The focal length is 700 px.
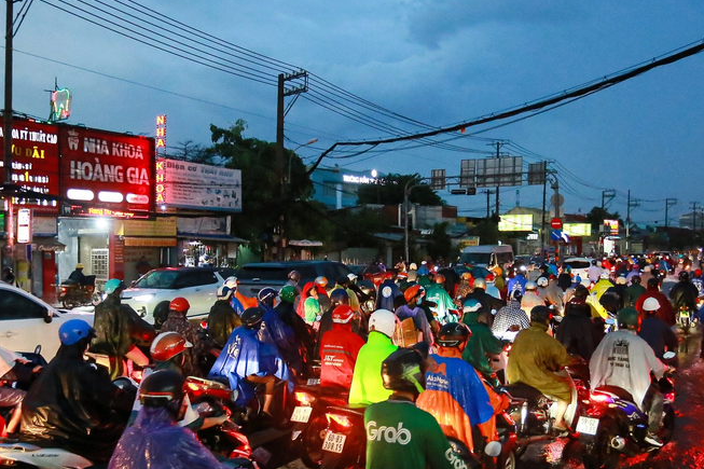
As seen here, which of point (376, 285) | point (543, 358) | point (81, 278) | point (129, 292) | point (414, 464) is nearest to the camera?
point (414, 464)

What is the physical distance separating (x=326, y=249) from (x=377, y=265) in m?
19.3

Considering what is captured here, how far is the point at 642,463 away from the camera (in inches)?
276

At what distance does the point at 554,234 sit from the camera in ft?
112

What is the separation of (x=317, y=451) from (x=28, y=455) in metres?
3.18

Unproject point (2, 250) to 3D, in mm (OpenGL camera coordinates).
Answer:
(-12184, -607, -25024)

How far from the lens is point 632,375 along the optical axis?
645cm

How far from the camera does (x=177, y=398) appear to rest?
3221 mm

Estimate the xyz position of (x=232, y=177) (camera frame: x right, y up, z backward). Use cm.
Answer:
(-571, 270, -3407)

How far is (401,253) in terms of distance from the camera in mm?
51583

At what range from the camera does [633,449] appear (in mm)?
6504

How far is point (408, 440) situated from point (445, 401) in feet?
4.56

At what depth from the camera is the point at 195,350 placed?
906 centimetres

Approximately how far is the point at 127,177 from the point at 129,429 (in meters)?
27.3

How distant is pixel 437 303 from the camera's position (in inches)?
493

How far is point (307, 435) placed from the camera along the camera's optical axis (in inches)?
274

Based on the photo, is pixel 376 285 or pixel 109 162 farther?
pixel 109 162

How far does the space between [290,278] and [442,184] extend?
44687 millimetres

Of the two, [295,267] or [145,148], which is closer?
[295,267]

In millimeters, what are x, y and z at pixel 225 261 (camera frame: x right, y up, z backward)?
(-6346, -1405, -35627)

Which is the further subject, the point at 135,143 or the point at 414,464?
the point at 135,143

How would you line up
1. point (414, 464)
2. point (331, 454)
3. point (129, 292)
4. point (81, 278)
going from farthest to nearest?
point (81, 278), point (129, 292), point (331, 454), point (414, 464)

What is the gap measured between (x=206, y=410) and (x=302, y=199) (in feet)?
102
